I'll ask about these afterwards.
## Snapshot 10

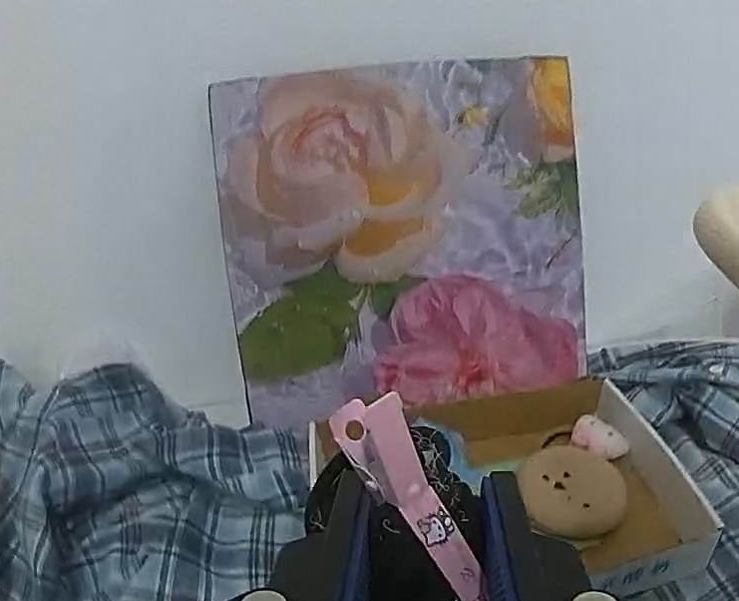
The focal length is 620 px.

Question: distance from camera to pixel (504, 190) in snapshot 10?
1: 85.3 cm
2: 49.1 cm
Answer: 2

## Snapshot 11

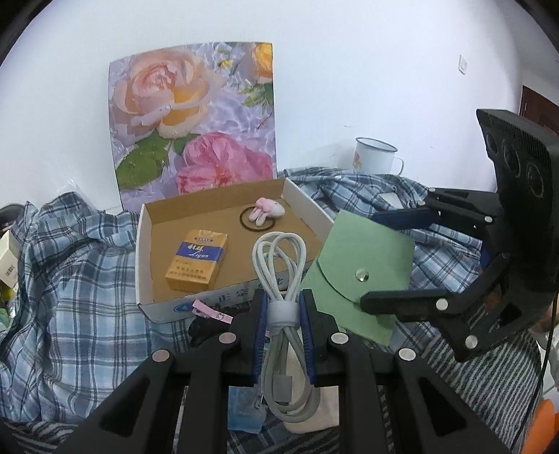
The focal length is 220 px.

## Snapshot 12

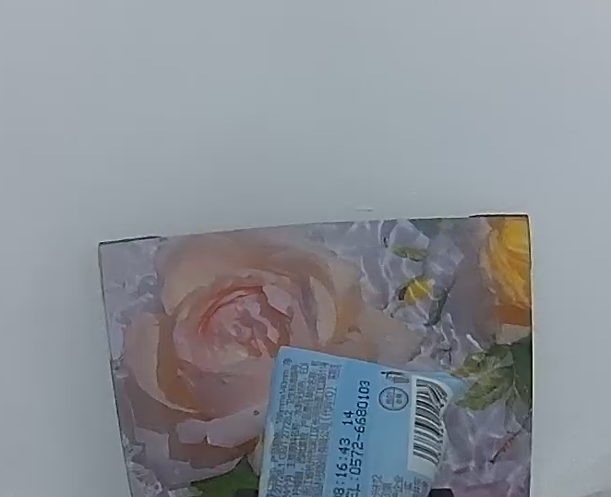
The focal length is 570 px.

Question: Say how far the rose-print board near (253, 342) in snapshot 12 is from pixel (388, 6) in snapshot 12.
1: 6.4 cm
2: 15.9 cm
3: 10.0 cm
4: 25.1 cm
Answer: 4

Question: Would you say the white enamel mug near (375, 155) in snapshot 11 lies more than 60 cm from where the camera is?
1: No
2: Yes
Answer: 1

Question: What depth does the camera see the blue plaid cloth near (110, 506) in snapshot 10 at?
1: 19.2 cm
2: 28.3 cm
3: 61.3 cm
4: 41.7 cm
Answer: 4

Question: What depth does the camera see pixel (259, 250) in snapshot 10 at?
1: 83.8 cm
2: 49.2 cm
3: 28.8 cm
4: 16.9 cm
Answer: 2

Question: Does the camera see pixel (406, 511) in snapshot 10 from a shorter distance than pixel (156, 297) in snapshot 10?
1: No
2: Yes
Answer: 2

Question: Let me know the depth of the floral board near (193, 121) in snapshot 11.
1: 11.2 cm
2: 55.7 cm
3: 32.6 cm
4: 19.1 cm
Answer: 3

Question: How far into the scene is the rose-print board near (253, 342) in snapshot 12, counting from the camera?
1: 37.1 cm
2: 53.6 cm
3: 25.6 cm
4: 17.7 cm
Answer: 1

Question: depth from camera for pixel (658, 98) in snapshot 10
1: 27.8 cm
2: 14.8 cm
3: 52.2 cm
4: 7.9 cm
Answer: 3

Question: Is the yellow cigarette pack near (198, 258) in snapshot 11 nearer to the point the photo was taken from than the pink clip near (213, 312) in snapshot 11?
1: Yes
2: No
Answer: 2

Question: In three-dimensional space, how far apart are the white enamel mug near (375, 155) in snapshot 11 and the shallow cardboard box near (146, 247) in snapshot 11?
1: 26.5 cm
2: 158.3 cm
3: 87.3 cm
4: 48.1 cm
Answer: 4

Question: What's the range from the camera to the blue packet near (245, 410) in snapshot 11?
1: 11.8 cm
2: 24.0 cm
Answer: 1

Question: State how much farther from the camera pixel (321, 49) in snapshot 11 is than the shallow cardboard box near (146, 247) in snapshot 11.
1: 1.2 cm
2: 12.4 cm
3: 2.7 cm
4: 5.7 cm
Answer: 2

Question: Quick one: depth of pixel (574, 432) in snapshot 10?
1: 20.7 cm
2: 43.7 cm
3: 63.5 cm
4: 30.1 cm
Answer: 2

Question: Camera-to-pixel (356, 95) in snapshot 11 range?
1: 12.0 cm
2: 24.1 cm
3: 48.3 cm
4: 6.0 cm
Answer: 3

